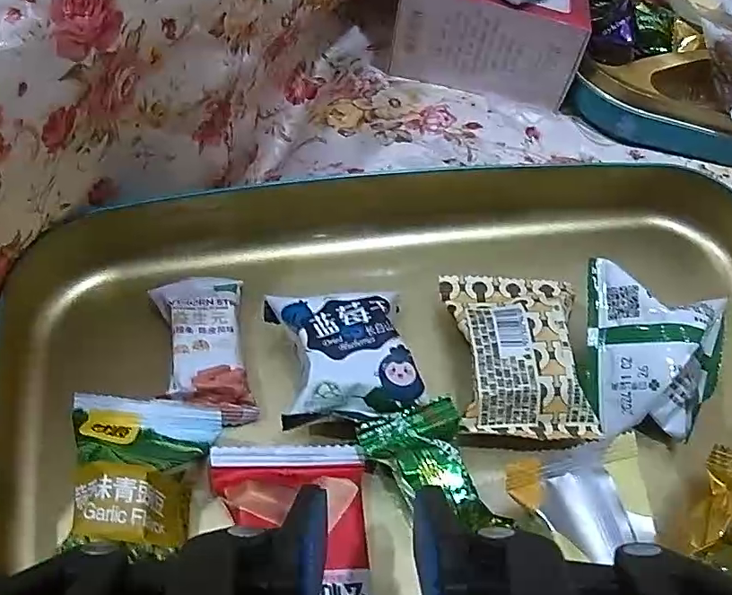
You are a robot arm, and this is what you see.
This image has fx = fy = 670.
Please compare point (304, 551) and point (249, 11) and say which is nearer to the camera.
Point (304, 551)

Is point (95, 416) farther from the camera than point (638, 95), or is it the other way around?
Point (638, 95)

Which one is deeper in the image, point (0, 150) or point (134, 39)?
Point (134, 39)

Point (621, 5) is how far from the camera? Measure in cm.
Roughly 33.0 cm

how far is it point (95, 416) to point (249, 11)
Measure in cm.
Roughly 16.6 cm

